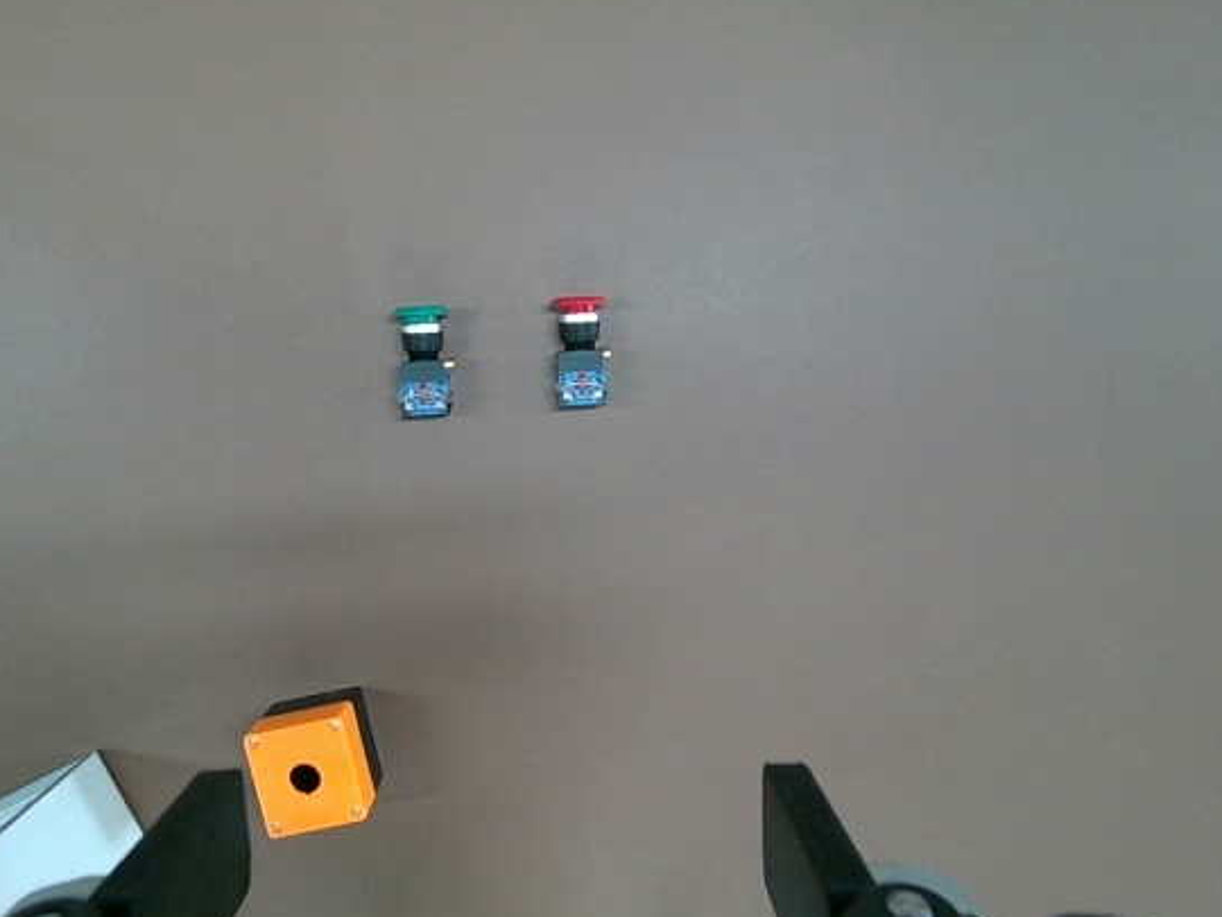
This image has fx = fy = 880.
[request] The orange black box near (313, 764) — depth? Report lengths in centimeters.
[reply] Looks like 62.0 cm.
